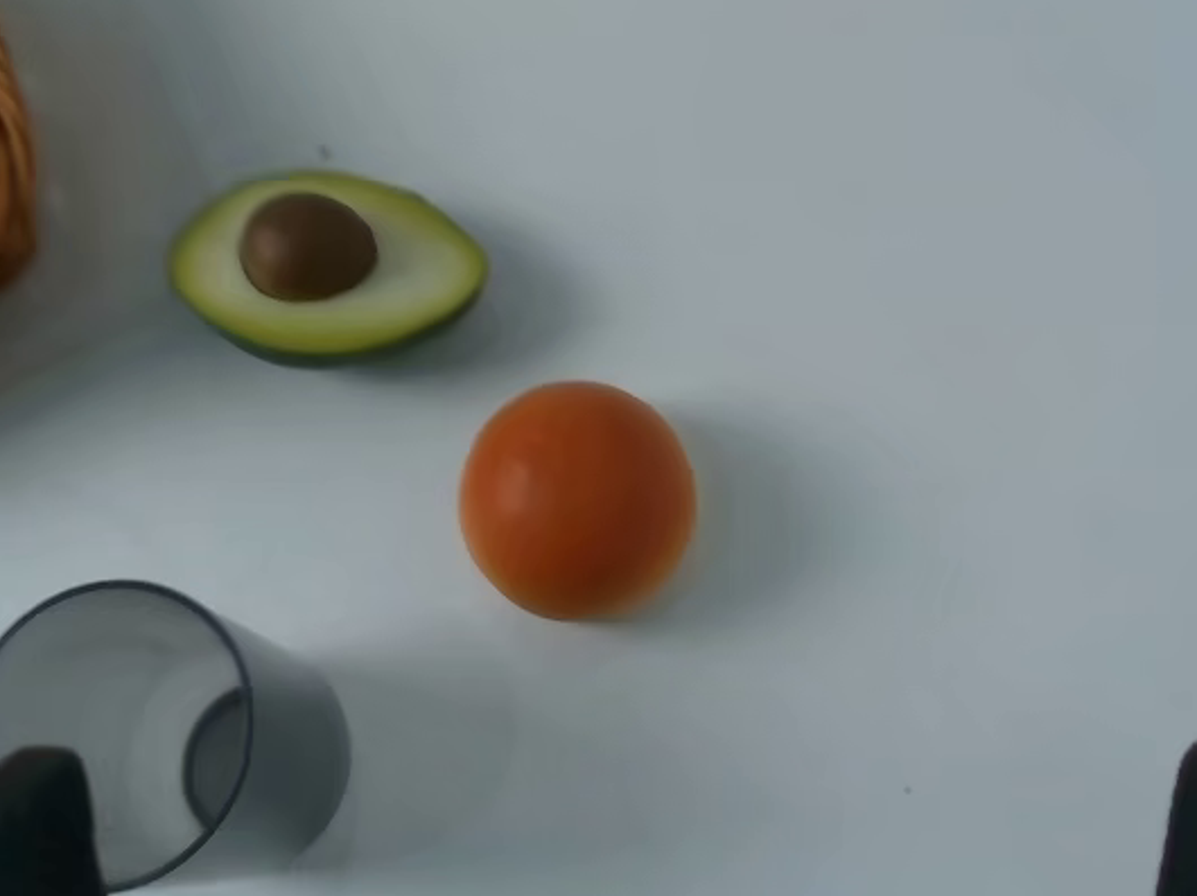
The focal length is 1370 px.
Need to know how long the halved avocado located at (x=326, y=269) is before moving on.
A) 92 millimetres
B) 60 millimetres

A

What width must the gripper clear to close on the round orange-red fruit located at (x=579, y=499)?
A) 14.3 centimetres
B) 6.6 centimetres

B

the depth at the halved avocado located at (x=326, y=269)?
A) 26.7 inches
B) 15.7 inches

B

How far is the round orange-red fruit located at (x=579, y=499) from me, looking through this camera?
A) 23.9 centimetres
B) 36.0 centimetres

B

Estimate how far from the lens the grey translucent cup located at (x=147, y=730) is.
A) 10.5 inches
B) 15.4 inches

B

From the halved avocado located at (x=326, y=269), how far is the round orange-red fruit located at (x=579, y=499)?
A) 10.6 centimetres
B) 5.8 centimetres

A

